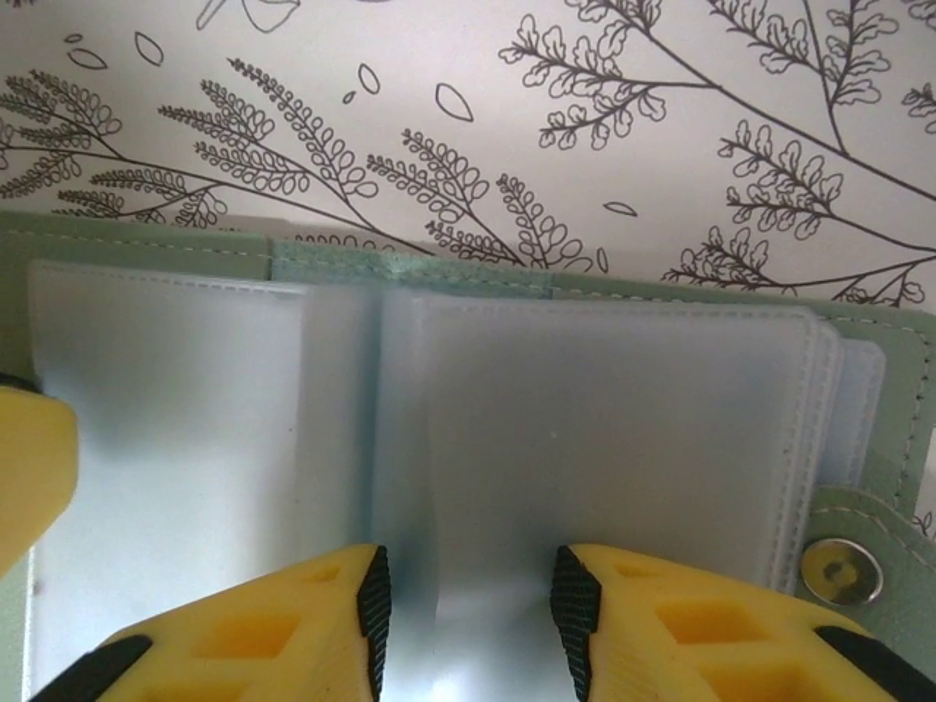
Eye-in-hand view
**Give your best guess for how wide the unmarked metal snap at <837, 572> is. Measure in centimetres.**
1.1 centimetres.

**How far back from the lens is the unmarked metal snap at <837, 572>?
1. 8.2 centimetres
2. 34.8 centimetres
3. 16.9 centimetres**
1

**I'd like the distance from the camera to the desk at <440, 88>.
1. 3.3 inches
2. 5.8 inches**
1

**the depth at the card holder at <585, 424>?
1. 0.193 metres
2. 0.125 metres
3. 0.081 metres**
3

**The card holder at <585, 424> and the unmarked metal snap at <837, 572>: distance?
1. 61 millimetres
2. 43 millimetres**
2

